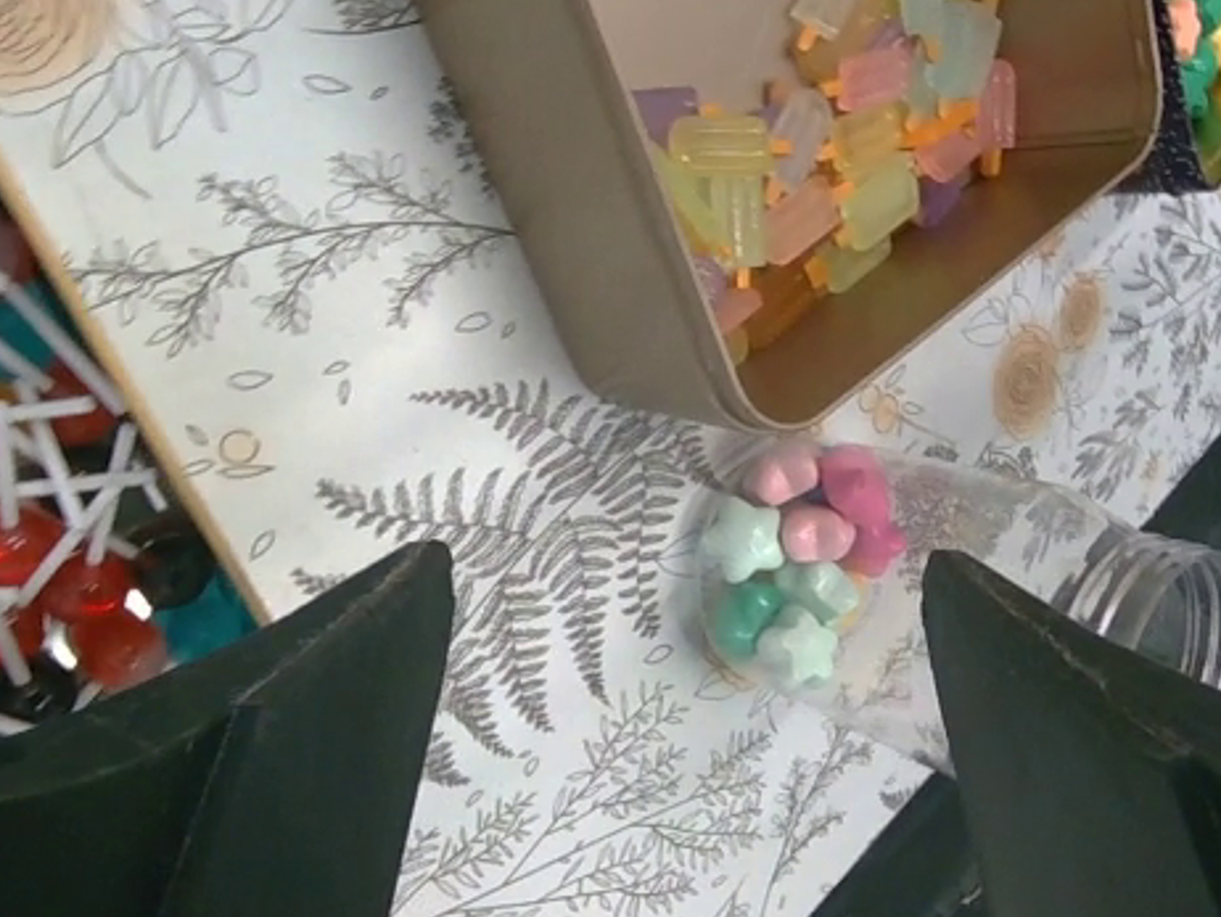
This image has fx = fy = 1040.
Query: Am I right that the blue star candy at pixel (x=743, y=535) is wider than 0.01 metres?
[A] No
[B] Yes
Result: B
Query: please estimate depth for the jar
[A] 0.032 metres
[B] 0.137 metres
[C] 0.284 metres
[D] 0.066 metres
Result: C
